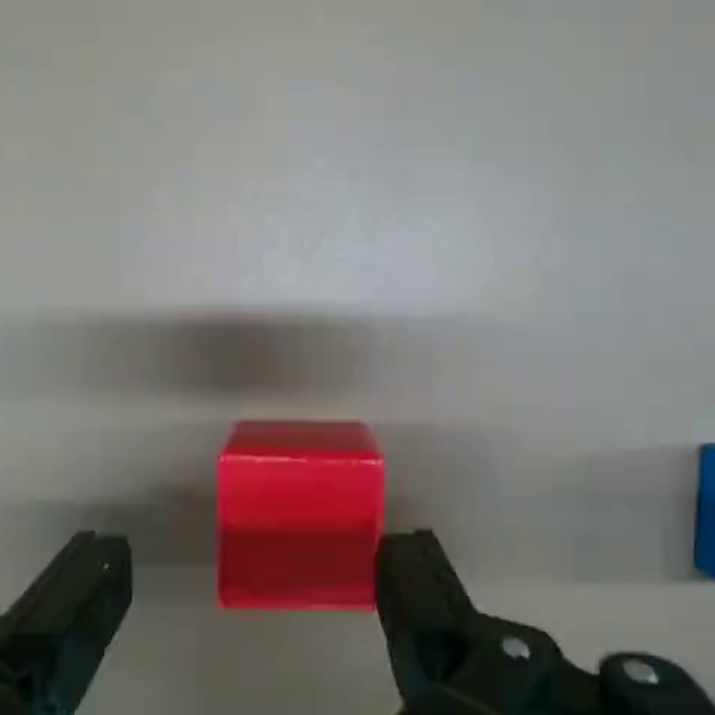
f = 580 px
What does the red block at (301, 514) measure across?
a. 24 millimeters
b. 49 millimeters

b. 49 millimeters

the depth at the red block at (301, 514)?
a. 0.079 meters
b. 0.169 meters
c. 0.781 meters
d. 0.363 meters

b. 0.169 meters

